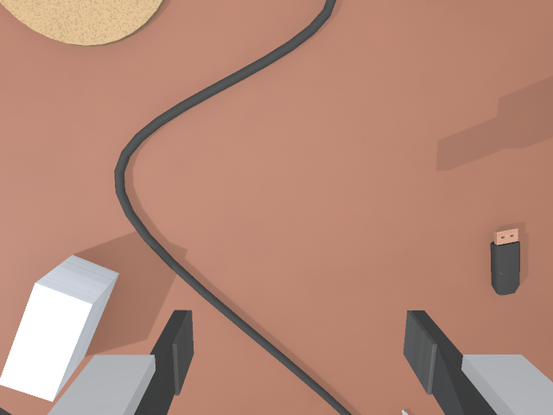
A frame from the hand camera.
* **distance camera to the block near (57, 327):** 0.191 m
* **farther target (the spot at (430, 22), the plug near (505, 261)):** the plug near (505, 261)
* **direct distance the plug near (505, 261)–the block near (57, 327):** 0.273 m
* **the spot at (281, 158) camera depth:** 0.214 m
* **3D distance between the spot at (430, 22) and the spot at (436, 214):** 0.115 m
